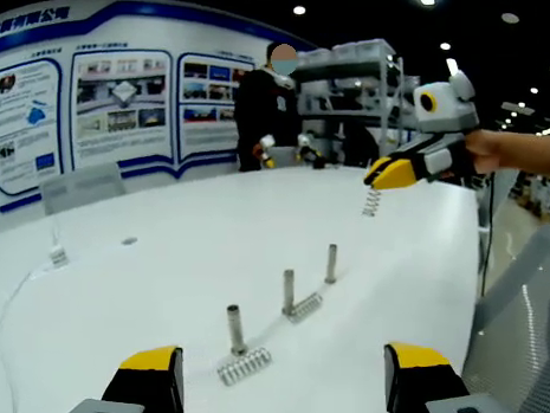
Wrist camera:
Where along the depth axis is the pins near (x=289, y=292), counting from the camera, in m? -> That's 0.271 meters.
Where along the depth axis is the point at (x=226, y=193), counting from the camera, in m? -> That's 0.902 meters.
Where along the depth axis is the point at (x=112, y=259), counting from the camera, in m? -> That's 0.399 meters.
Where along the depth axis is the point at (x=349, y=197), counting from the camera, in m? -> That's 0.856 meters.
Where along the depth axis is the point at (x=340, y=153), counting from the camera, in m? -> That's 2.509 meters.
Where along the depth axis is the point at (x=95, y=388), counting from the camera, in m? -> That's 0.144 meters.
